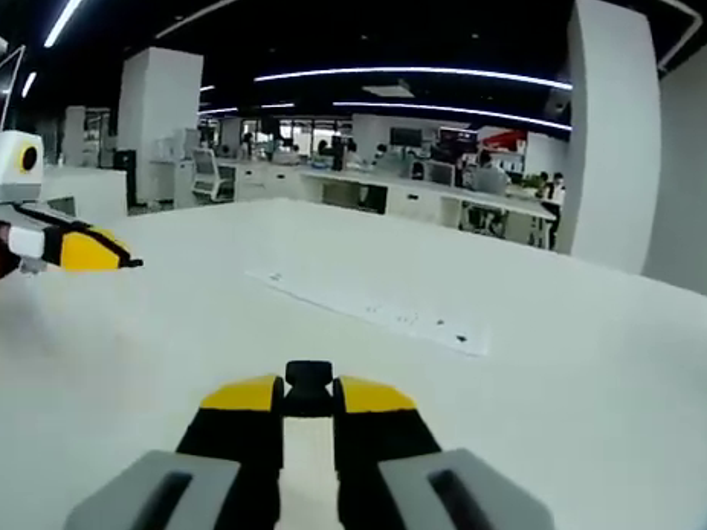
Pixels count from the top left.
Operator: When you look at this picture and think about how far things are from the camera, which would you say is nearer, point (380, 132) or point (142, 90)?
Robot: Point (142, 90)
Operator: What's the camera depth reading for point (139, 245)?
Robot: 1.4 ft
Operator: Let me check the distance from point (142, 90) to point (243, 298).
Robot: 16.3 ft
